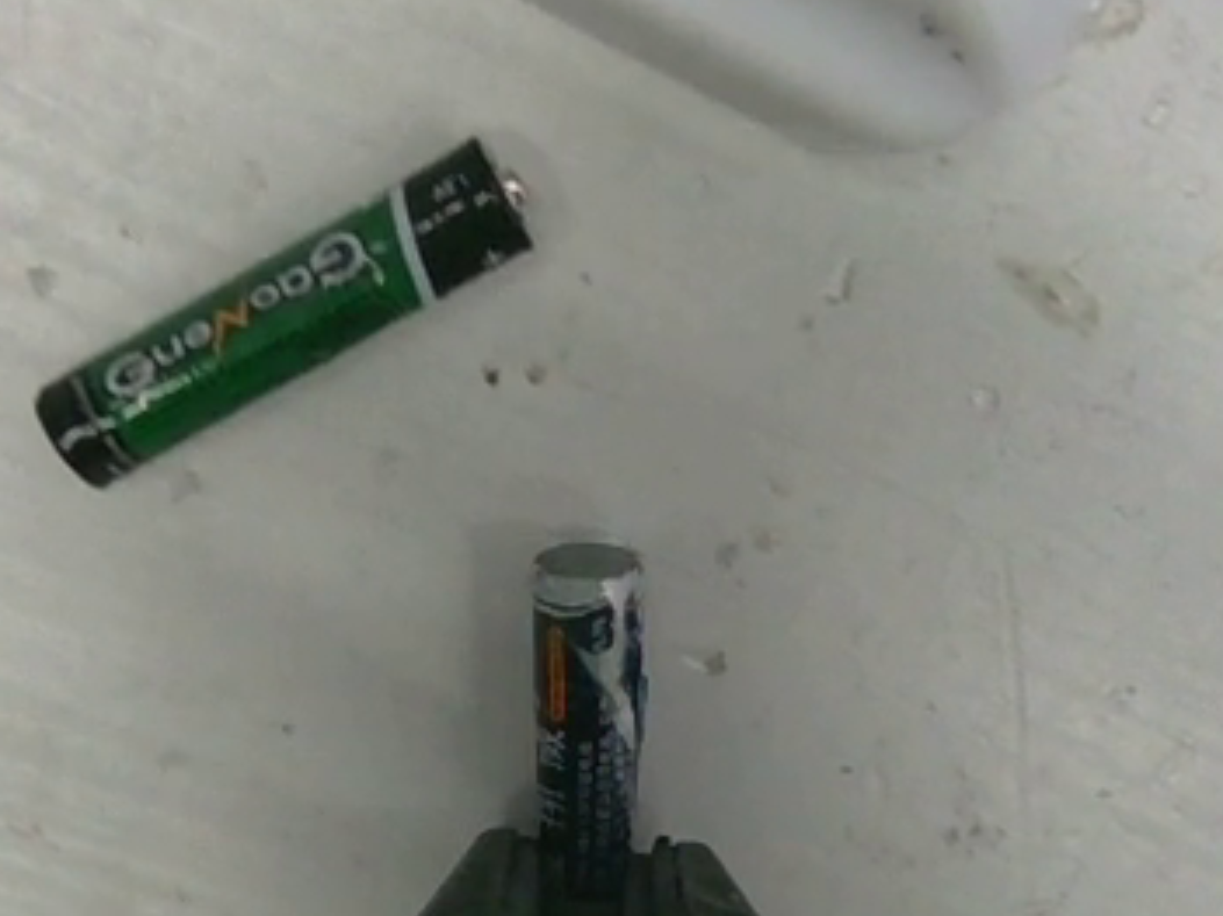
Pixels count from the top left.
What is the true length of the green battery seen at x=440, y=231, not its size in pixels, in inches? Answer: My estimate is 1.7 inches.
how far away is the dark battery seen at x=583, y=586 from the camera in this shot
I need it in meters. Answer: Its depth is about 0.130 meters.
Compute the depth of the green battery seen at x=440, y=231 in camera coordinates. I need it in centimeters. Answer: 11.9 centimeters, roughly.
